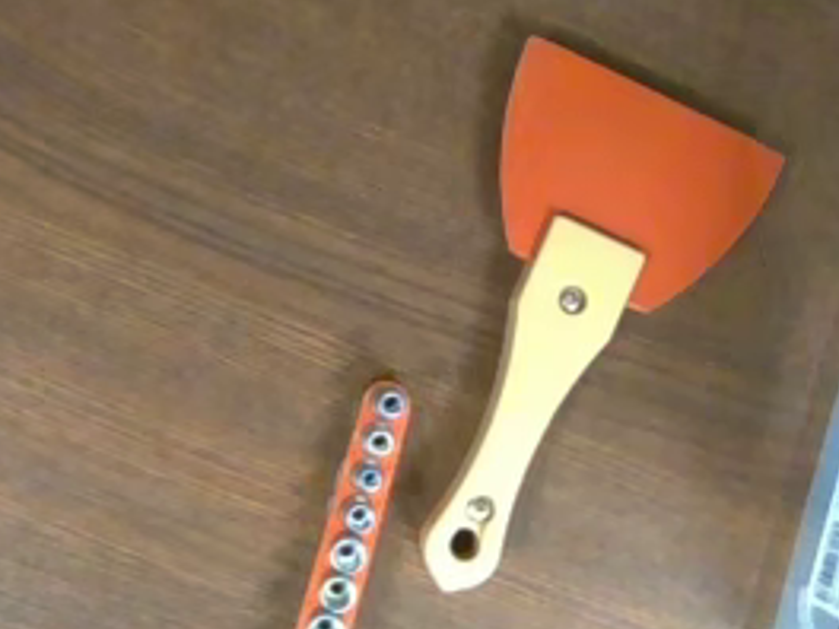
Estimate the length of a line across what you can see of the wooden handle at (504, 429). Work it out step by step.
Actual size ≈ 12.6 cm
Edges: (433, 573), (602, 235)
Size in pixels = √((602 - 433)² + (573 - 235)²) = 378 px
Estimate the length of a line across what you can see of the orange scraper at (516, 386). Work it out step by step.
Actual size ≈ 17.6 cm
Edges: (429, 564), (659, 97)
Size in pixels = √((659 - 429)² + (564 - 97)²) = 521 px
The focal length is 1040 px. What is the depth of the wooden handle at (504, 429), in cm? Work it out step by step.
Depth = focal length · actual size / size in pixels = 1040 · 12.6 / 378 = 34.7 cm
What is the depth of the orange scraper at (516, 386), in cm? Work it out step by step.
Depth = focal length · actual size / size in pixels = 1040 · 17.6 / 521 = 35.1 cm
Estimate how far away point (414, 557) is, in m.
0.354
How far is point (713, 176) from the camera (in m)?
0.354
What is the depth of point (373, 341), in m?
0.356
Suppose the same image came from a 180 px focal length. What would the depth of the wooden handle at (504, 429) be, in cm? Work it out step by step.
Depth = focal length · actual size / size in pixels = 180 · 12.6 / 378 = 6.0 cm
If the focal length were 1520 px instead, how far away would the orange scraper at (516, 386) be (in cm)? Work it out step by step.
Depth = focal length · actual size / size in pixels = 1520 · 17.6 / 521 = 51.3 cm
